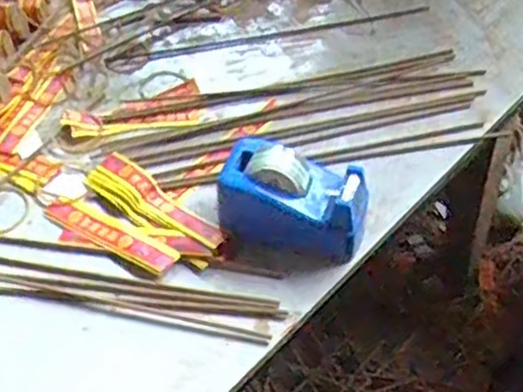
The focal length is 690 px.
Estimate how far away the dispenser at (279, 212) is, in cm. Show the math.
Edges: (216, 179), (366, 215)
Real span: about 10.6 cm
Span in the image = sqrt((366 - 216)^2 + (215 - 179)^2) = 154 px
Depth = focal length * real span / span in the image = 690 * 10.6 / 154 = 47.5 cm
